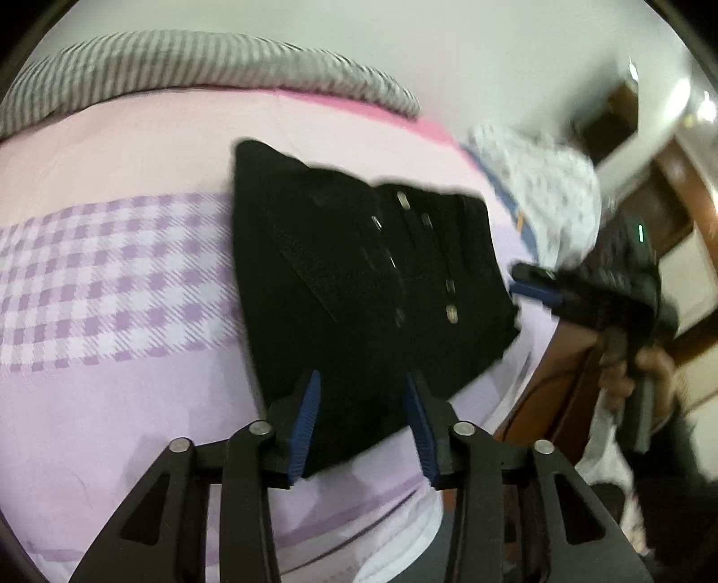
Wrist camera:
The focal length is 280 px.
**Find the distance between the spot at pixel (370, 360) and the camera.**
168 millimeters.

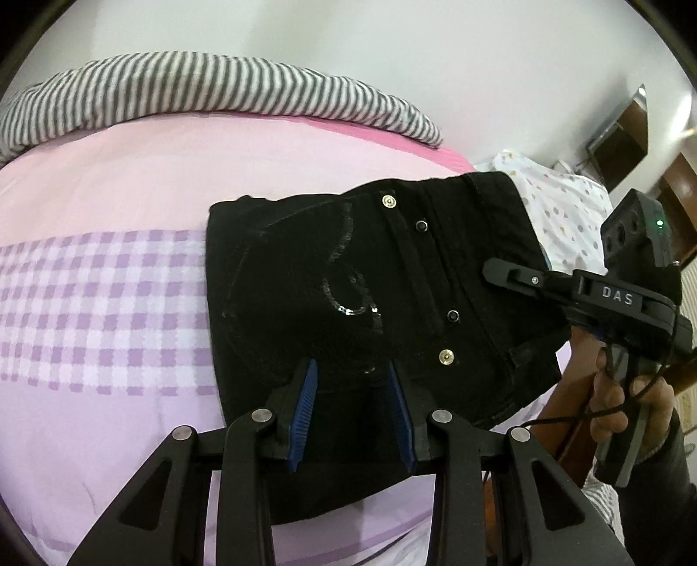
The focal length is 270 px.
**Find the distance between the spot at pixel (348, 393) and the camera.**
128 millimeters.

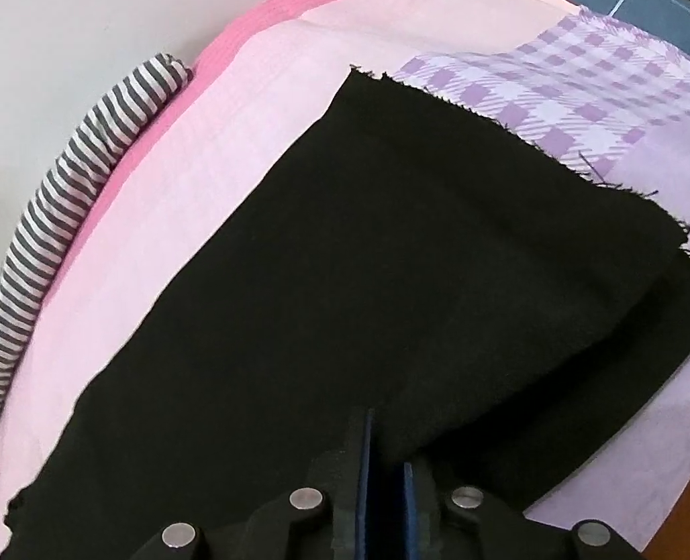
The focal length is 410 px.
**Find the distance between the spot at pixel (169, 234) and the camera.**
282 millimeters.

